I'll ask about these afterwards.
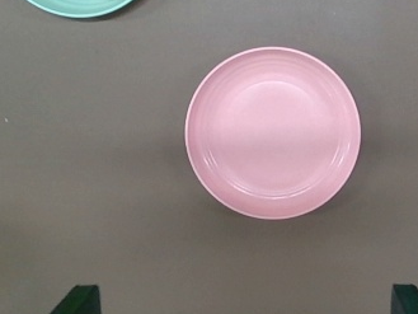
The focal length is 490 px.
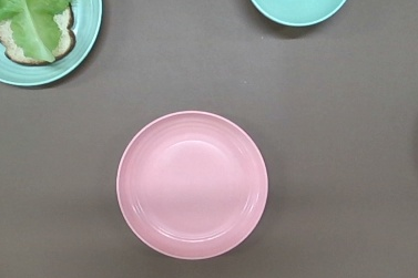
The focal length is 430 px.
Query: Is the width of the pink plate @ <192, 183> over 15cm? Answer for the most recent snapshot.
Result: yes
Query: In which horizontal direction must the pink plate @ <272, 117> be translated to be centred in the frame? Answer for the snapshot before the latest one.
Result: left
